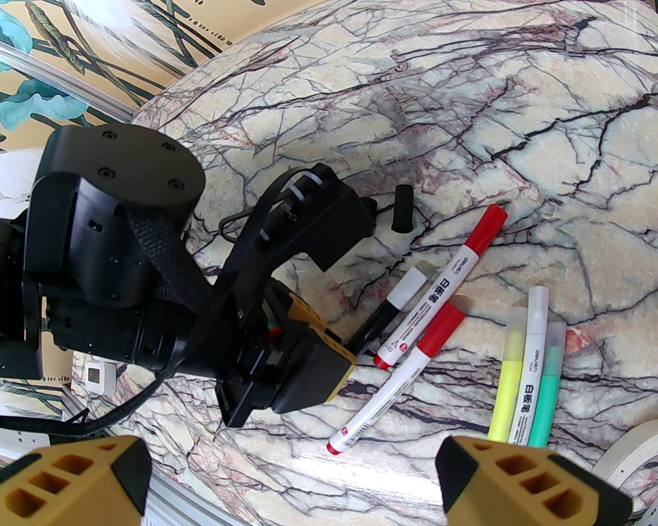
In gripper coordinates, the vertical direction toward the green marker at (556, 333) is down.
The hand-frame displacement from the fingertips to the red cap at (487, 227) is 13 centimetres to the right, 1 centimetre up and 14 centimetres forward.
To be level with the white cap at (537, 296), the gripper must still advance 9 centimetres.
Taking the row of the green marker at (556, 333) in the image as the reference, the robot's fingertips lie below it.
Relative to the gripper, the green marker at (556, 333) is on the right.
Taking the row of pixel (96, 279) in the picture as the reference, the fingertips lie below it.
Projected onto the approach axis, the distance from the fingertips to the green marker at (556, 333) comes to 7 centimetres.
